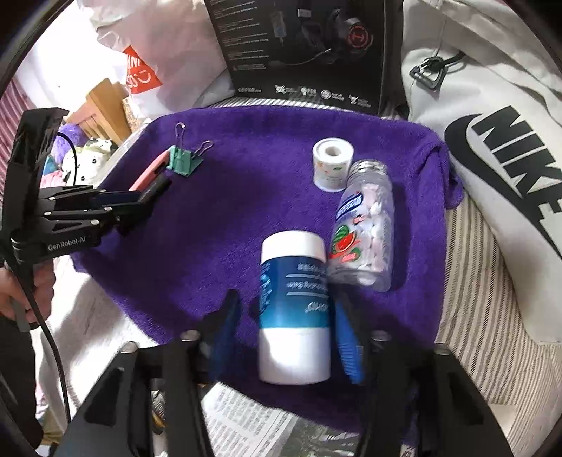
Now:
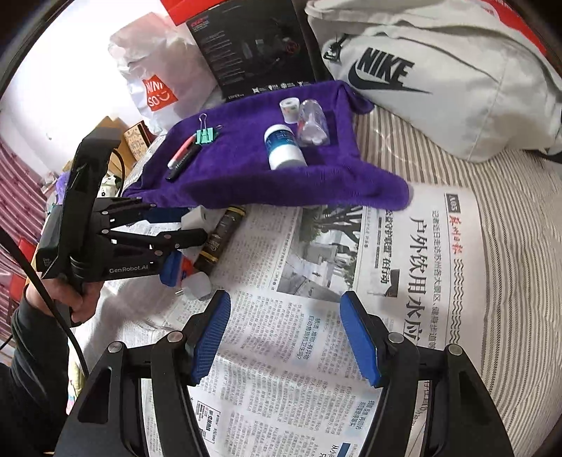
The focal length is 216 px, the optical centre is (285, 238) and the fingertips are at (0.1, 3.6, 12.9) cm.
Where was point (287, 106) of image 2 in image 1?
[328, 161]
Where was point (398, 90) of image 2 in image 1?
[527, 219]
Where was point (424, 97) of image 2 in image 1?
[557, 267]
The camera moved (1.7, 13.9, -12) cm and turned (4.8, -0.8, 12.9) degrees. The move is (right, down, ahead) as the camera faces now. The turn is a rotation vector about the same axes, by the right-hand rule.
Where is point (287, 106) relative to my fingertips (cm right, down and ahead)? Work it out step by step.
Same point in image 1: (328, 161)
Lens distortion: too large to triangulate
Depth by eye ≈ 26.0 cm
Right of the camera ≈ 0.2 cm
Down from the camera ≈ -18.4 cm
Offset = (right, down, depth) − fingertips = (0.2, -18.4, 26.0) − (0.1, 3.6, 12.9) = (0.1, -22.0, 13.1) cm
Is that point where the fingertips would close? no
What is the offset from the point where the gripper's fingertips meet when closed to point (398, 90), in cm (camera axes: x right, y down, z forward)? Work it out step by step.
Same point in image 1: (527, 219)
Lens distortion: too large to triangulate
Depth by eye ≈ 19.1 cm
Right of the camera ≈ 13.7 cm
Down from the camera ≈ -18.1 cm
Offset = (right, down, depth) − fingertips = (13.7, -18.1, 19.1) − (0.1, 3.6, 12.9) = (13.6, -21.7, 6.2) cm
Is that point where the fingertips would close? no
